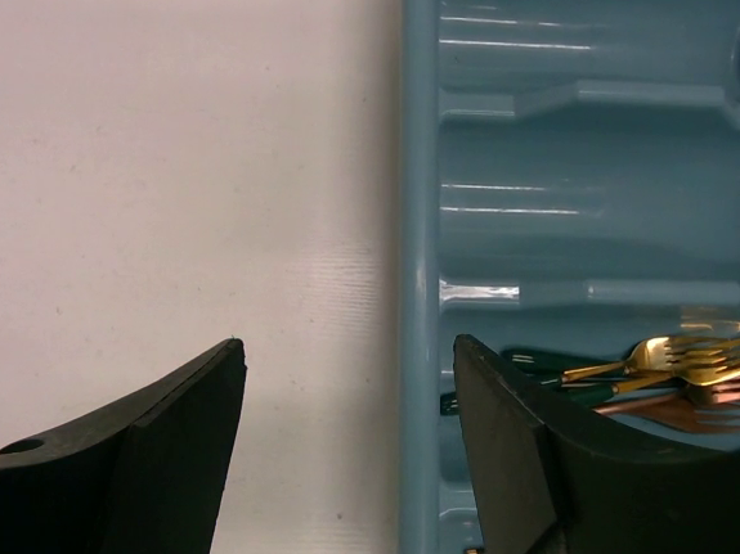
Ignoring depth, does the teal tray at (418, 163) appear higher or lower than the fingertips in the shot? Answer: Higher
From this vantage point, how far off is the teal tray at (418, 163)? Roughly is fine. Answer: 273mm
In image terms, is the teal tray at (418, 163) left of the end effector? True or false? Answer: False
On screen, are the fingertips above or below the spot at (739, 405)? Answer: Above
